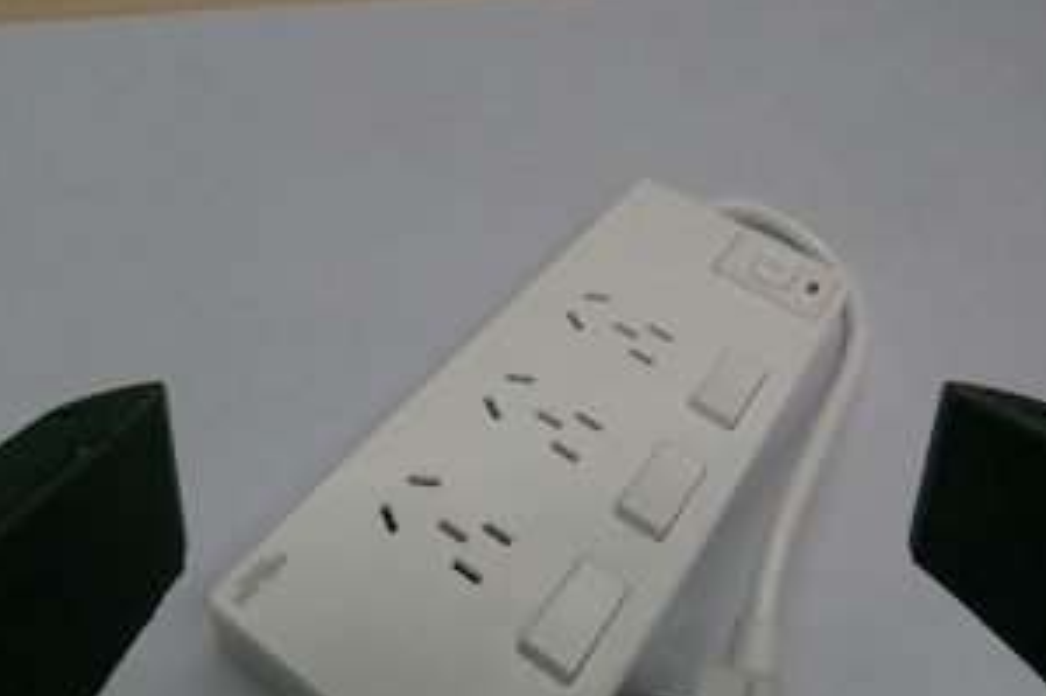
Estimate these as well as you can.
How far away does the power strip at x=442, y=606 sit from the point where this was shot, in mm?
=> Roughly 174 mm.
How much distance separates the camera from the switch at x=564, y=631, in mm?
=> About 171 mm from the camera.
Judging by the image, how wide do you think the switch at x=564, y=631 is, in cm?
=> Something like 1.3 cm.
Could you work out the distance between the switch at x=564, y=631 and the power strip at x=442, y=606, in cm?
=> Looks like 2.8 cm.
